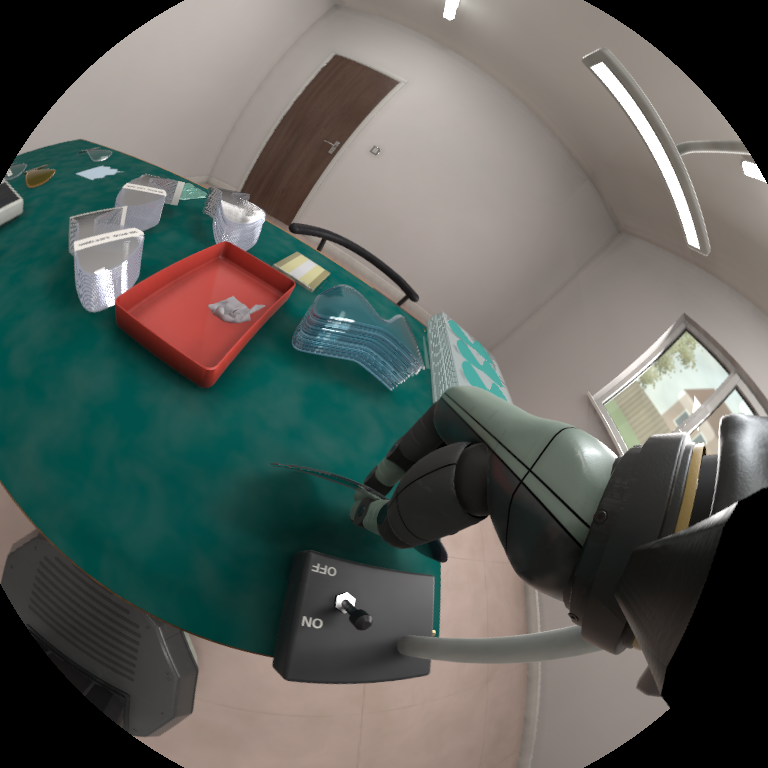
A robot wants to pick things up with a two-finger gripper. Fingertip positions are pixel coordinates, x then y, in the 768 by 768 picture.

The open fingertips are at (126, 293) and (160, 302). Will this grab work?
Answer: Yes

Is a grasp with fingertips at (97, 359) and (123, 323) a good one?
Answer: No

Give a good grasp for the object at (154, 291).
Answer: [[142, 369], [162, 334]]

